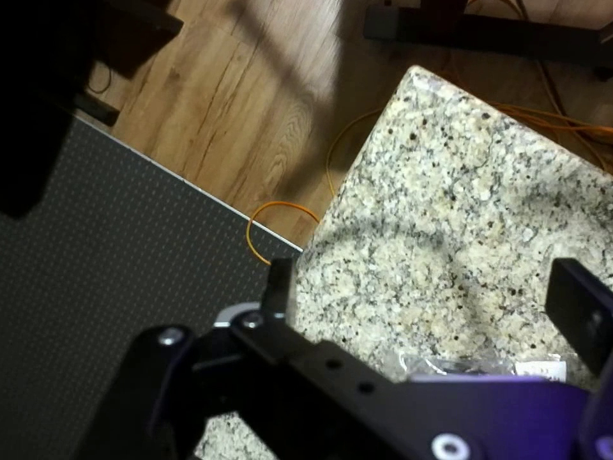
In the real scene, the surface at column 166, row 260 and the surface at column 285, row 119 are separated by 0.58 m, point to point.
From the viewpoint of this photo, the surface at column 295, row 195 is 1.38 m away.
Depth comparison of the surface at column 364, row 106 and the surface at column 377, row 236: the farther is the surface at column 364, row 106.
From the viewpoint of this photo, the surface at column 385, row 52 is 1.26 m away.
